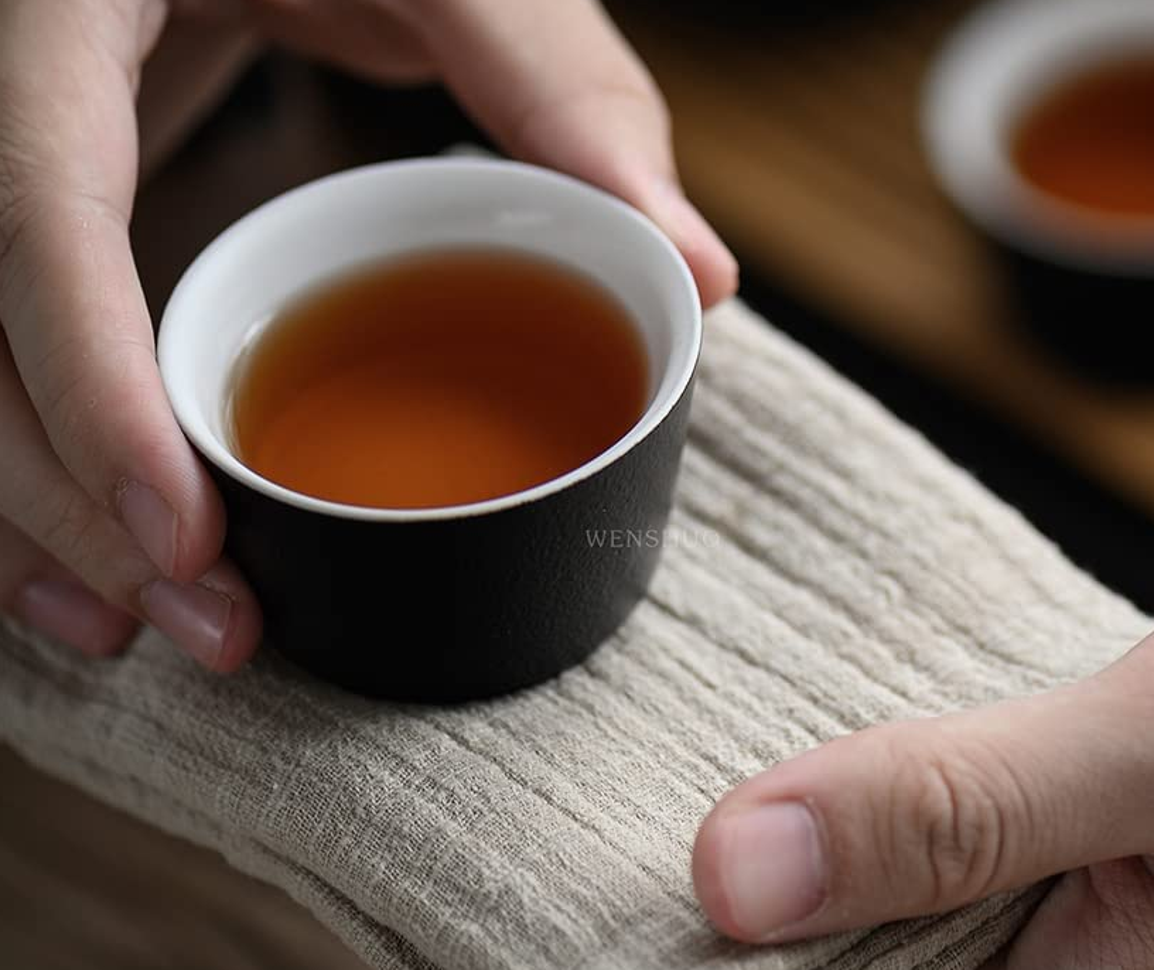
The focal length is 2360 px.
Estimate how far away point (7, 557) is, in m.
0.340
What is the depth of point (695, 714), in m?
0.312
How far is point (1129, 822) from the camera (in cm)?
28.4
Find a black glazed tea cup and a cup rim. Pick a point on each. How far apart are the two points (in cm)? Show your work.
Black glazed tea cup: pixel (464, 553), depth: about 28.4 cm
Cup rim: pixel (424, 513), depth: about 27.8 cm
Difference across the image: about 0.7 cm
Depth difference = 28.4 - 27.8 = 0.6 cm
Total distance = sqrt(difference across the image^2 + depth difference^2) = sqrt(0.7^2 + 0.6^2) = 0.9 cm
